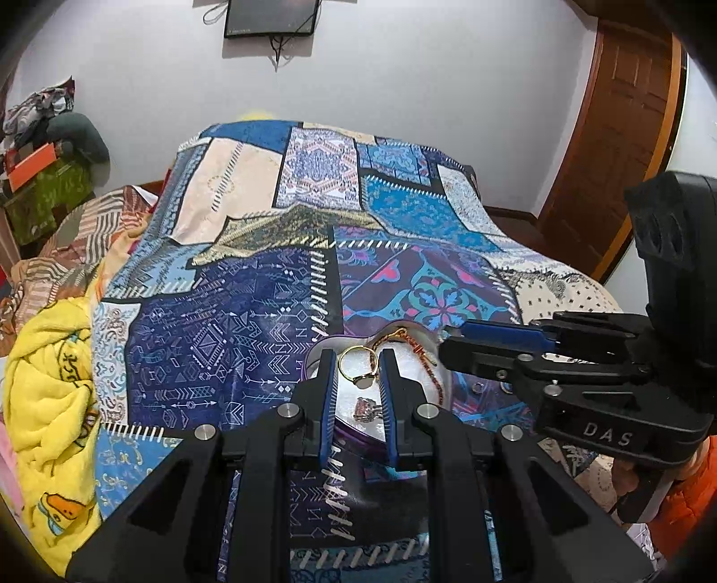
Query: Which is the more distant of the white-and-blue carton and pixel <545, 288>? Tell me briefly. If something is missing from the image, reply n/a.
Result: n/a
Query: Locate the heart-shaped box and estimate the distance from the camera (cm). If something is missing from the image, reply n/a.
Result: <359, 437>, 13.6 centimeters
